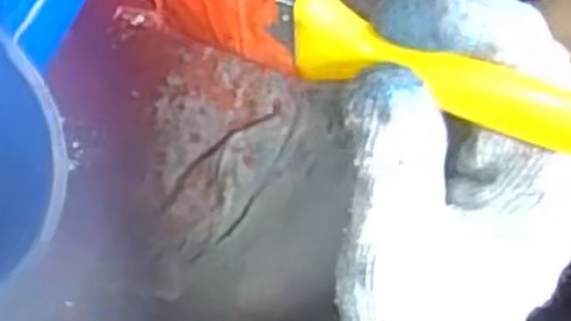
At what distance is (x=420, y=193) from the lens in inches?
11.00

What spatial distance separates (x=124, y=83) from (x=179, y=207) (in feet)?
0.356

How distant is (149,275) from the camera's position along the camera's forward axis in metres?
0.698

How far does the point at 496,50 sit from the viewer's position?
0.839ft

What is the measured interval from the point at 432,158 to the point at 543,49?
0.043 metres

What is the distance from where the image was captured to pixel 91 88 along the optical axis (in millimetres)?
702

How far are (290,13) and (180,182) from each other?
0.450 m

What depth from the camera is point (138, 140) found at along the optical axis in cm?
70.8

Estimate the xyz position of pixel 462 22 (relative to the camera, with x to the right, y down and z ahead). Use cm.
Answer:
(4.7, -3.7, 25.5)

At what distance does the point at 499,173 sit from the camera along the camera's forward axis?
27.0 centimetres

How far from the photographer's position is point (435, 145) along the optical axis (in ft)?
0.905

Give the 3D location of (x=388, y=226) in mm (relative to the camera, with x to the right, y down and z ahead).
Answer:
(30, 20, 278)

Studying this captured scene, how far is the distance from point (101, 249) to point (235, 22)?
1.467ft

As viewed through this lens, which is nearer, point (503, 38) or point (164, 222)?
point (503, 38)

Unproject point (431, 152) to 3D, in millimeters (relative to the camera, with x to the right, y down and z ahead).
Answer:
(42, -2, 276)

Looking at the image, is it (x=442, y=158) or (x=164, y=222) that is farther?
(x=164, y=222)

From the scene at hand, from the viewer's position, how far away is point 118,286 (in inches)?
27.44

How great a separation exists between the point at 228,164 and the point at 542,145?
0.442 meters

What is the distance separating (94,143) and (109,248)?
8.4 centimetres

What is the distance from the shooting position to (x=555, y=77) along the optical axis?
0.852 ft
